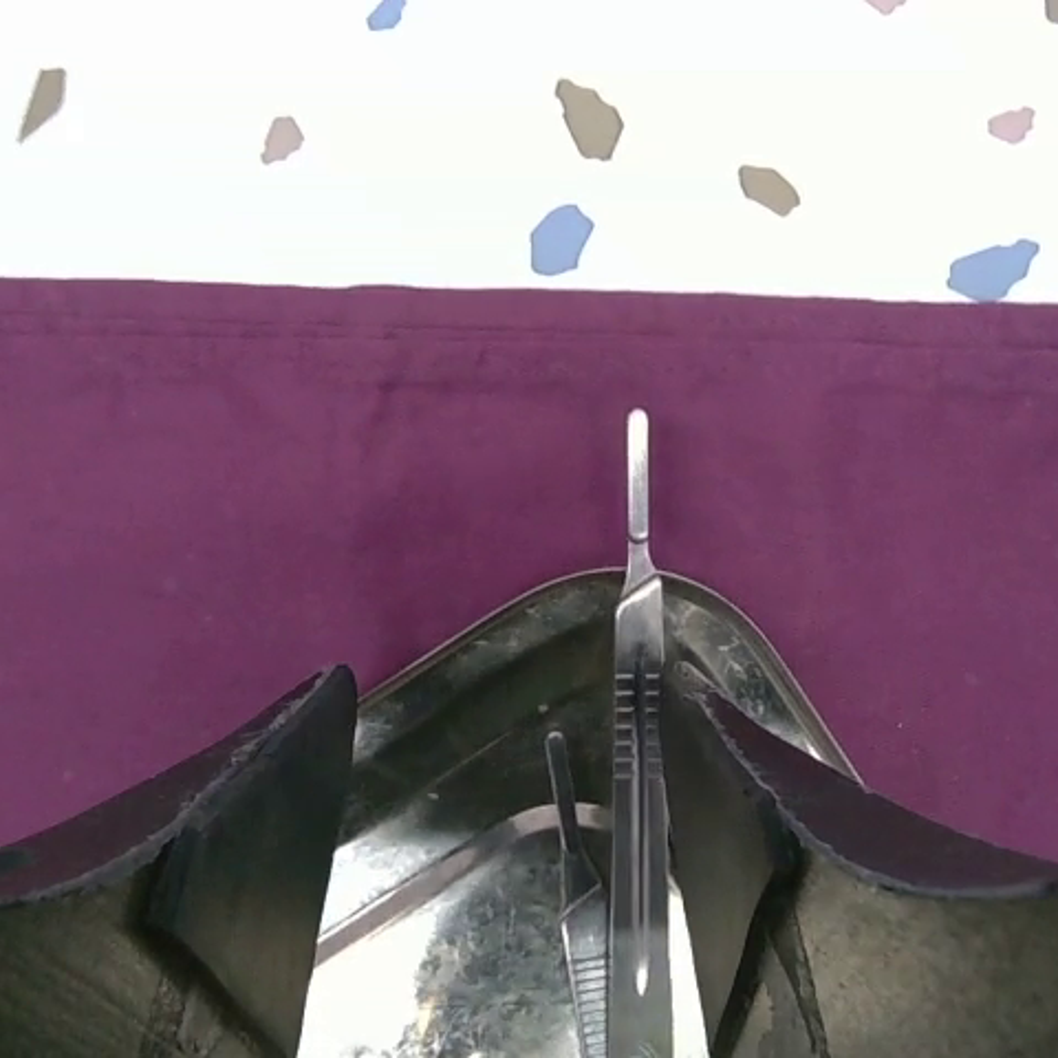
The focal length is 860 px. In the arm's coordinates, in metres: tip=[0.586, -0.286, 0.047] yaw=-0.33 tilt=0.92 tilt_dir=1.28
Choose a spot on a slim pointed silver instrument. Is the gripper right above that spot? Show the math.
Slim pointed silver instrument: pixel (638, 986)
Spot straight below the gripper: (516, 671)
Gap right in the image ≈ 0.023 m
Gap up in the image ≈ -0.059 m
Image right, in the arm's axes = (cos(yaw), sin(yaw)) = (cos(-0.33), sin(-0.33)) = (0.946, -0.324)
Image up, in the arm's axes = (-sin(yaw), cos(yaw)) = (0.324, 0.946)
Move = gap right * image right + gap up * image up = 0.023 * (0.946, -0.324) + (-0.059) * (0.324, 0.946) = (0.003, -0.063) m
New position = tip + move = (0.586, -0.286) + (0.003, -0.063) = (0.589, -0.349) m
Distance to move = sqrt(0.003^2 + (-0.063)^2) = 0.063 m
Lined up (within 0.02 m)? 0.063 >= 0.02, so no
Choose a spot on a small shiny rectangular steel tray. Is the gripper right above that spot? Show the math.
Small shiny rectangular steel tray: pixel (441, 964)
Spot straight below the gripper: (516, 671)
Gap right in the image ≈ -0.015 m
Gap up in the image ≈ -0.056 m
Image right, in the arm's axes = (cos(yaw), sin(yaw)) = (cos(-0.33), sin(-0.33)) = (0.946, -0.324)
Image up, in the arm's axes = (-sin(yaw), cos(yaw)) = (0.324, 0.946)
Move = gap right * image right + gap up * image up = -0.015 * (0.946, -0.324) + (-0.056) * (0.324, 0.946) = (-0.032, -0.048) m
New position = tip + move = (0.586, -0.286) + (-0.032, -0.048) = (0.554, -0.334) m
Distance to move = sqrt((-0.032)^2 + (-0.048)^2) = 0.058 m
Lined up (within 0.02 m)? 0.058 >= 0.02, so no
